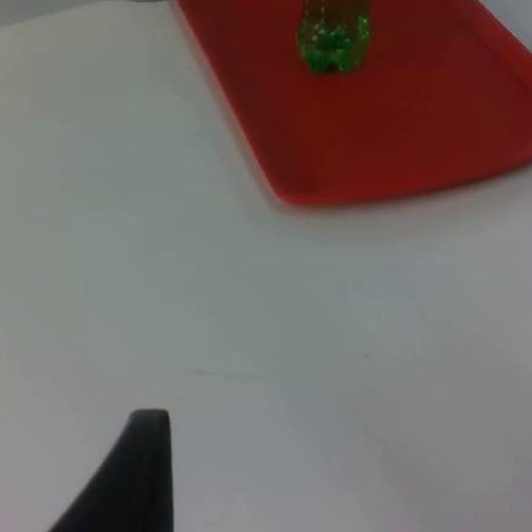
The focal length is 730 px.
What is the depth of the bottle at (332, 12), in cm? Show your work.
Actual span ≈ 5.2 cm
Endpoints: (305, 10), (368, 15)
Span in the image = √((368 − 305)² + (15 − 10)²) = 63 px
Depth = focal length × actual span ÷ span in the image = 730 × 5.2 ÷ 63 = 60.3 cm
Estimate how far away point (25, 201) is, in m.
0.571
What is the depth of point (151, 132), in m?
0.615
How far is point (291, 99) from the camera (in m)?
0.626
